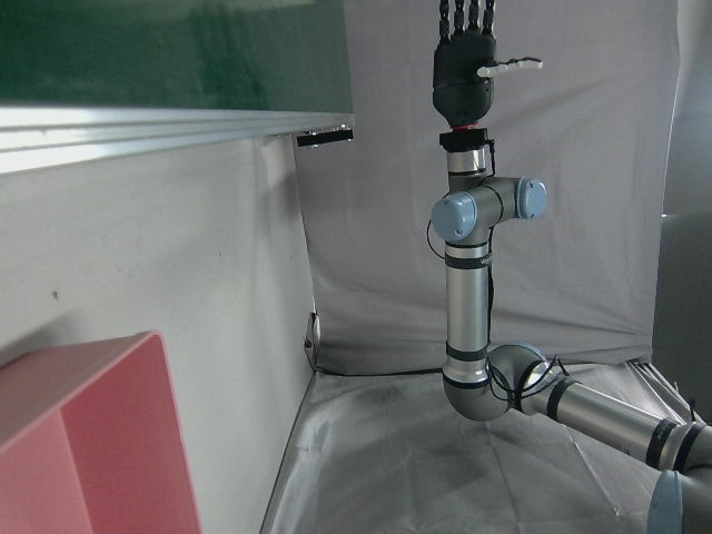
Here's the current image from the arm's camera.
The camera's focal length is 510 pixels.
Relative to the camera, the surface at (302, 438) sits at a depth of 113.4 cm.
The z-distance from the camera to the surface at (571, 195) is 129.8 cm.
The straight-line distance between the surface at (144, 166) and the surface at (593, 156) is 107.4 cm.
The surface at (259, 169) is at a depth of 104.8 cm.
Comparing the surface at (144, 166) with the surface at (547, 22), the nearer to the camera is the surface at (144, 166).
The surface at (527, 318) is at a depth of 140.5 cm.
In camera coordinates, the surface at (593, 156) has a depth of 126.4 cm.
